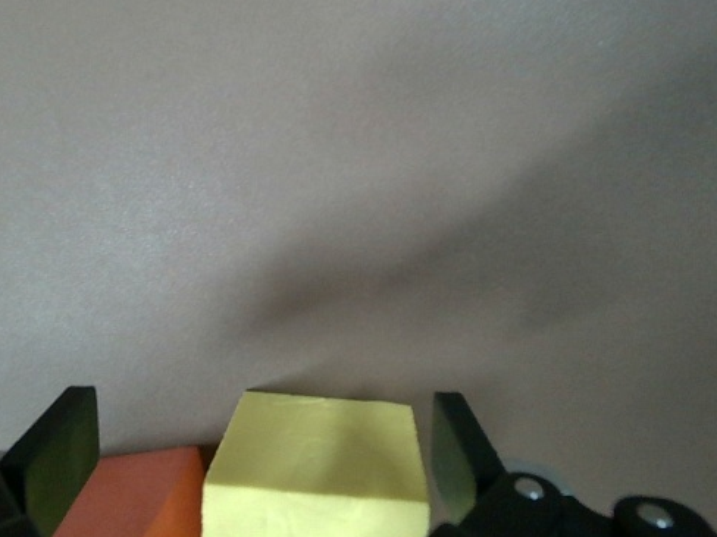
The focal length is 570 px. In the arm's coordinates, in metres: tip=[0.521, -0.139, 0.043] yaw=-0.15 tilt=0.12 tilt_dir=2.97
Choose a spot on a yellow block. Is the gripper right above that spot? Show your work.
Yellow block: pixel (312, 474)
Where the gripper would land: (289, 359)
Offset right in the image ~ 0.014 m
Offset up in the image ~ -0.017 m
Image right, in the arm's axes = (cos(yaw), sin(yaw)) = (cos(-0.15), sin(-0.15)) = (0.989, -0.149)
Image up, in the arm's axes = (-sin(yaw), cos(yaw)) = (0.149, 0.989)
Move = offset right * image right + offset up * image up = 0.014 * (0.989, -0.149) + (-0.017) * (0.149, 0.989) = (0.011, -0.019) m
Goal = tip + move = (0.521, -0.139) + (0.011, -0.019) = (0.532, -0.158) m
Distance to move = sqrt(0.011**2 + (-0.019)**2) = 0.022 m
Lined up (within 0.02 m)? 0.022 >= 0.02, so no
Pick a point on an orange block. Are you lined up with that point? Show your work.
Orange block: pixel (138, 503)
Where the gripper would land: (289, 359)
Offset right in the image ~ -0.048 m
Offset up in the image ~ -0.041 m
Image right, in the arm's axes = (cos(yaw), sin(yaw)) = (cos(-0.15), sin(-0.15)) = (0.989, -0.149)
Image up, in the arm's axes = (-sin(yaw), cos(yaw)) = (0.149, 0.989)
Move = offset right * image right + offset up * image up = -0.048 * (0.989, -0.149) + (-0.041) * (0.149, 0.989) = (-0.054, -0.033) m
Goal = tip + move = (0.521, -0.139) + (-0.054, -0.033) = (0.467, -0.172) m
Distance to move = sqrt((-0.054)**2 + (-0.033)**2) = 0.063 m
Lined up (within 0.02 m)? 0.063 >= 0.02, so no
